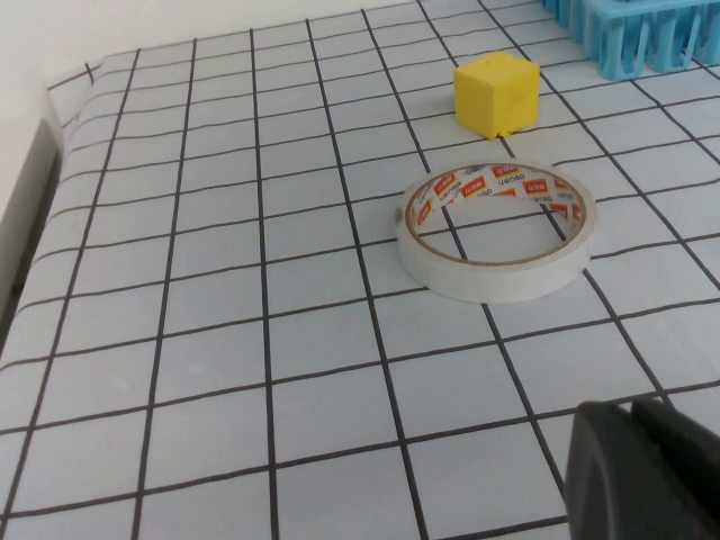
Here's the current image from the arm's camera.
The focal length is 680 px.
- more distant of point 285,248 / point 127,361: point 285,248
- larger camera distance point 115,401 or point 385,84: point 385,84
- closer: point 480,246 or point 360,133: point 480,246
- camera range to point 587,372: 27.6 cm
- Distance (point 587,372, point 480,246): 9.4 cm
